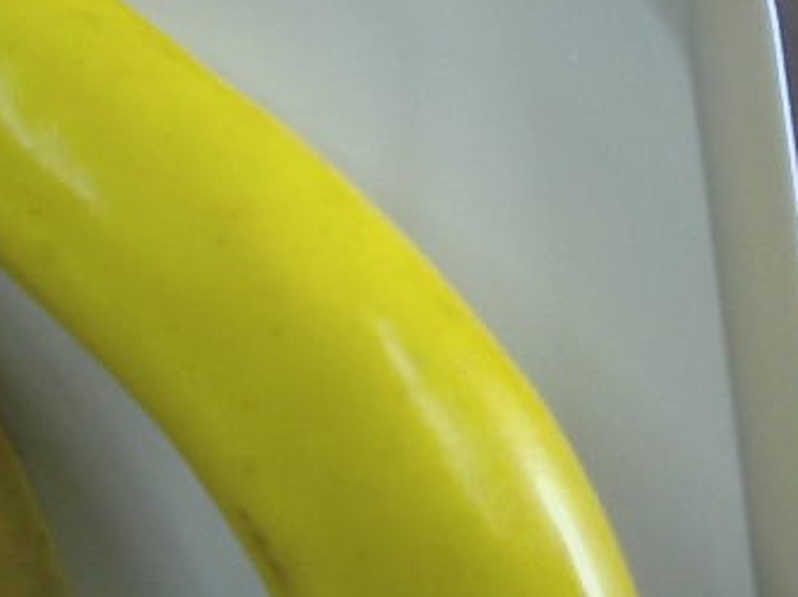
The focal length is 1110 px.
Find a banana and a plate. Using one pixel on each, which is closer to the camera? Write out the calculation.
Banana: pixel (418, 516), depth ≈ 11.5 cm
Plate: pixel (518, 25), depth ≈ 18.3 cm
Compare the depths: 11.5 < 18.3
Answer: banana
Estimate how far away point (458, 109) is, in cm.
18.1
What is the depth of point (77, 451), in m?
0.173
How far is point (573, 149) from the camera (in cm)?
18.1
